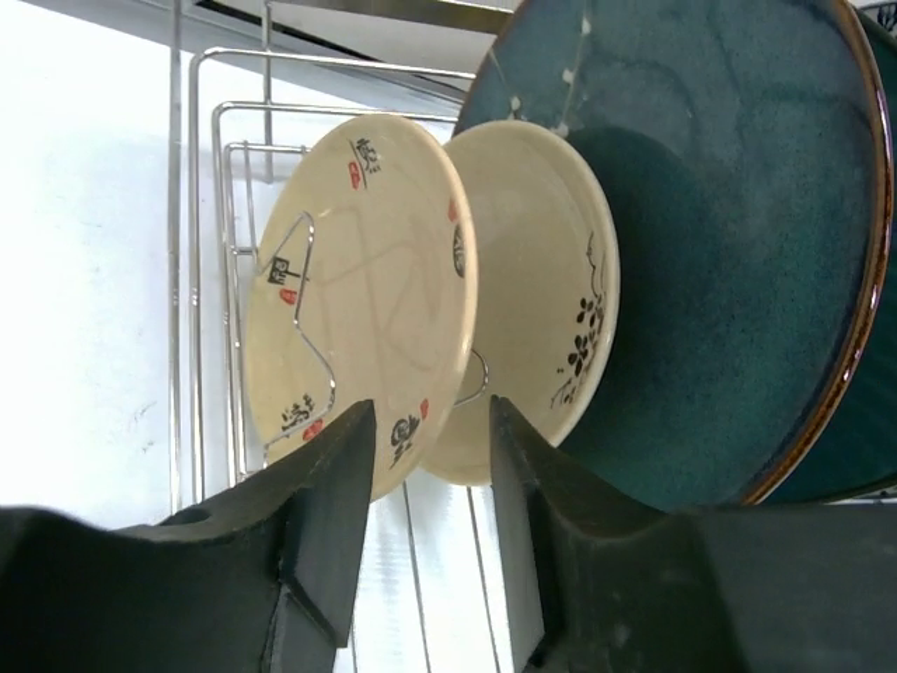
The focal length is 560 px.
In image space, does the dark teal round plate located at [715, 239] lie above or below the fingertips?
The dark teal round plate located at [715, 239] appears above the fingertips in the photo.
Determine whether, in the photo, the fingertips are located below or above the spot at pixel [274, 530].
The fingertips appear above the spot at pixel [274, 530] in the photo.
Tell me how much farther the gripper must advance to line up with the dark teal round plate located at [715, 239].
Estimated 39 millimeters.
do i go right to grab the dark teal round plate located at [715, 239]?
yes
